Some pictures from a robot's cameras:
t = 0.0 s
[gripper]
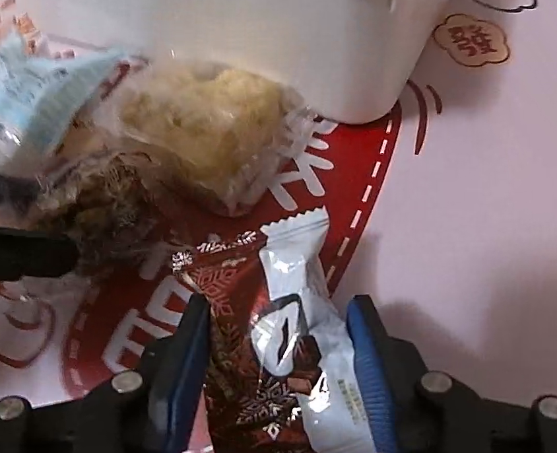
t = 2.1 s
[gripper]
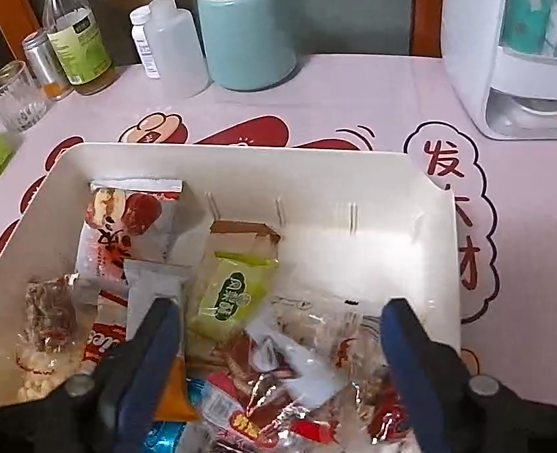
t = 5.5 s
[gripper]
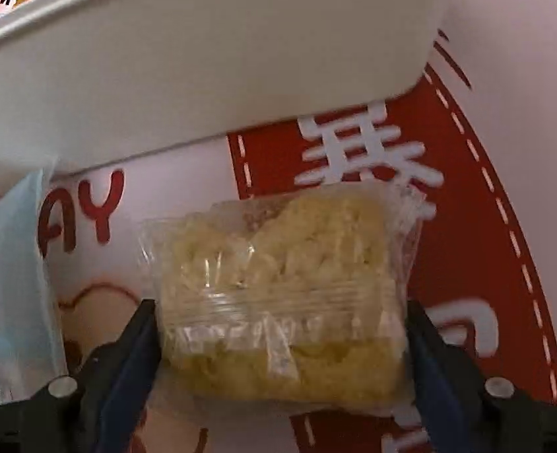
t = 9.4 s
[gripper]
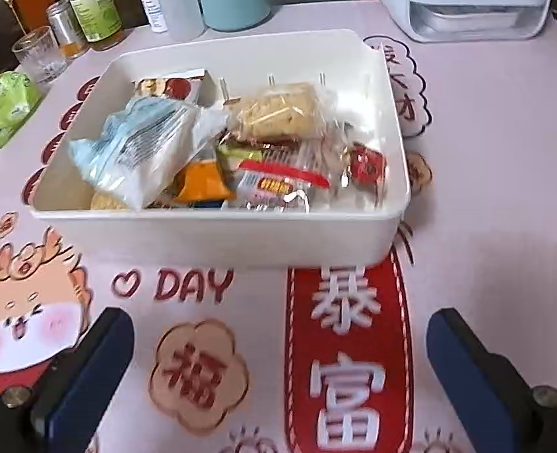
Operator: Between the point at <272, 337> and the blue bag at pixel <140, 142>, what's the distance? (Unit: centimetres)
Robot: Roughly 19.5 cm.
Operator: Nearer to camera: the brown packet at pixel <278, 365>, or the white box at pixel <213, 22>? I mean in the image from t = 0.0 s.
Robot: Should be the brown packet.
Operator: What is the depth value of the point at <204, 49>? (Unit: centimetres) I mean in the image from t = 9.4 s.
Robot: Roughly 41.6 cm.
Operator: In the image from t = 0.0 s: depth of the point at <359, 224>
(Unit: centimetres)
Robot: Roughly 16.1 cm from the viewpoint.
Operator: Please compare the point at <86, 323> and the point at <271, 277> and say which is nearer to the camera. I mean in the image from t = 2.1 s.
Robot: The closer one is the point at <86, 323>.
